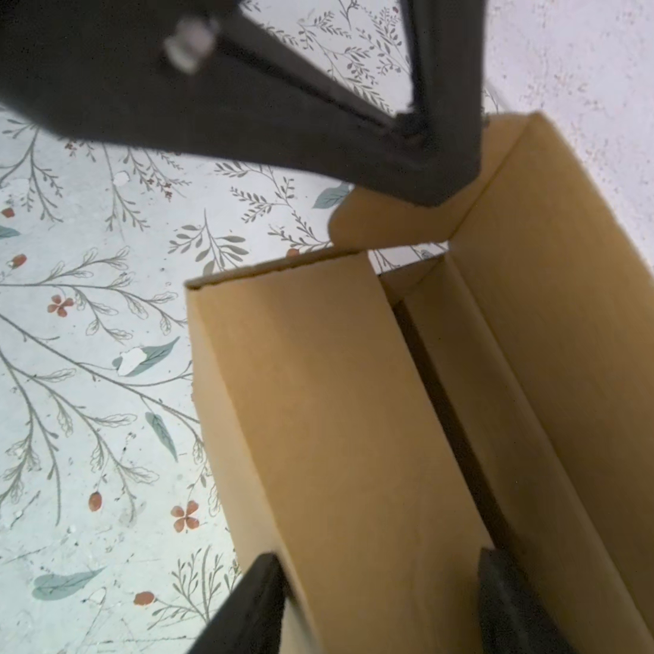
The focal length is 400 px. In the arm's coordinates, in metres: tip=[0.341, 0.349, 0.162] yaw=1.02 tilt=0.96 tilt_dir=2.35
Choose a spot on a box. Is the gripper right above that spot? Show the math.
Box: at (351, 420)
Going straight down, the gripper lands at: (383, 577)
Error right in the image ≈ -0.012 m
Error up in the image ≈ 0.033 m
Image right, in the arm's axes = (cos(yaw), sin(yaw)) = (cos(1.02), sin(1.02)) = (0.523, 0.852)
Image up, in the arm's axes = (-sin(yaw), cos(yaw)) = (-0.852, 0.523)
Move = error right · image right + error up · image up = -0.012 · (0.523, 0.852) + 0.033 · (-0.852, 0.523) = (-0.034, 0.007) m
New position = tip + move = (0.341, 0.349) + (-0.034, 0.007) = (0.307, 0.356) m
Length of the move = √((-0.034)² + 0.007²) = 0.035 m
Lined up (within 0.02 m)? 0.035 ≥ 0.02, so no
